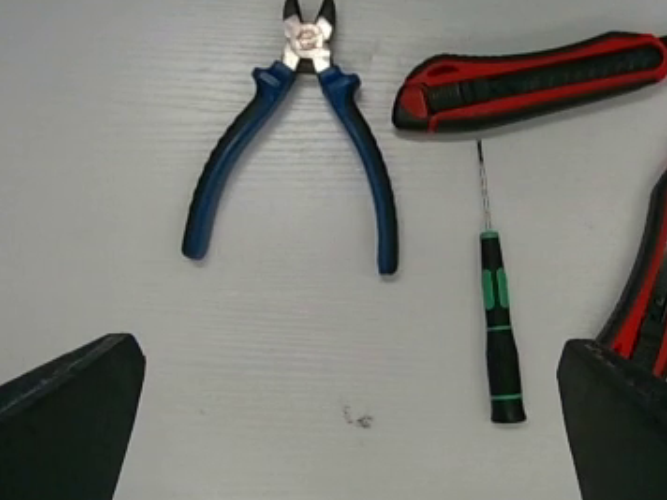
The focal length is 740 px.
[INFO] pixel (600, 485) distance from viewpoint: 12.0 cm
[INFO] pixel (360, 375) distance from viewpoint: 38.0 cm
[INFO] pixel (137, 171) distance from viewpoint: 39.5 cm
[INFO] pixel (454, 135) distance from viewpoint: 38.5 cm
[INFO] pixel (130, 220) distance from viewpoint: 39.3 cm
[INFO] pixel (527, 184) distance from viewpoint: 38.1 cm
